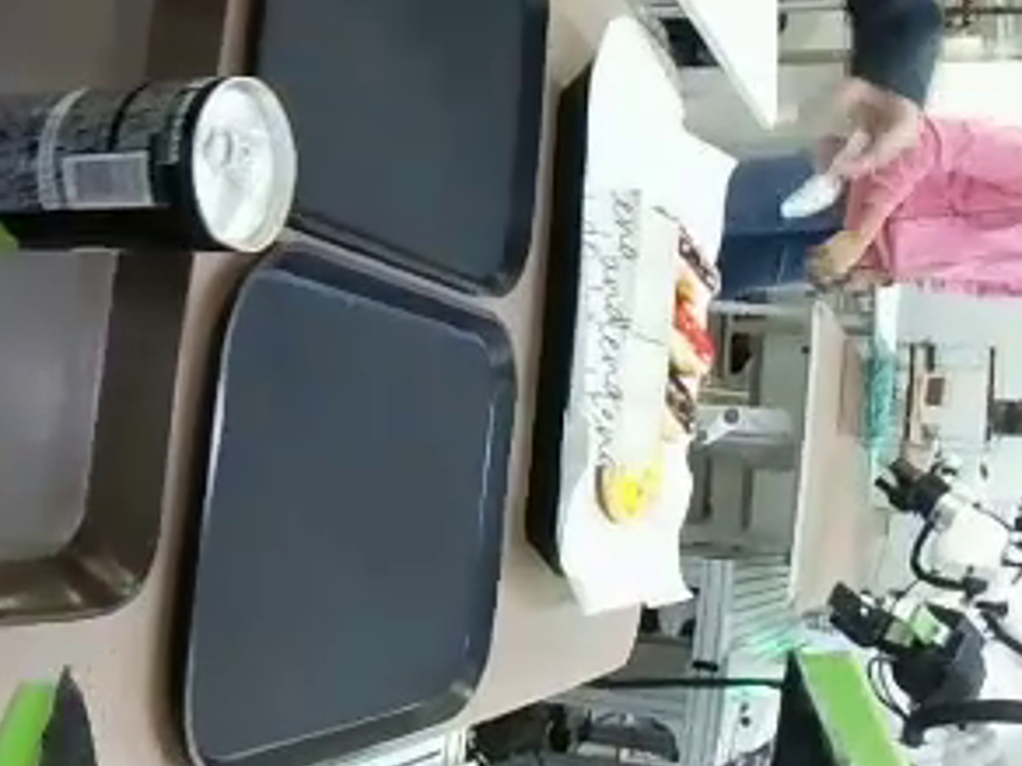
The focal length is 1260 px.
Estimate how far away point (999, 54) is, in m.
3.933
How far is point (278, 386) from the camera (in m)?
0.603
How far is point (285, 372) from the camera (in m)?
0.606
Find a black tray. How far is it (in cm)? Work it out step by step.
Pixel: (365, 403)
Opposite edges: (319, 765), (380, 279)
Apparent size = sqrt((380 - 319)**2 + (765 - 279)**2) = 490 px
Actual size ~ 26.7 cm
Distance from the camera = focal length * actual size / apparent size = 1260 * 26.7 / 490 = 68.7 cm
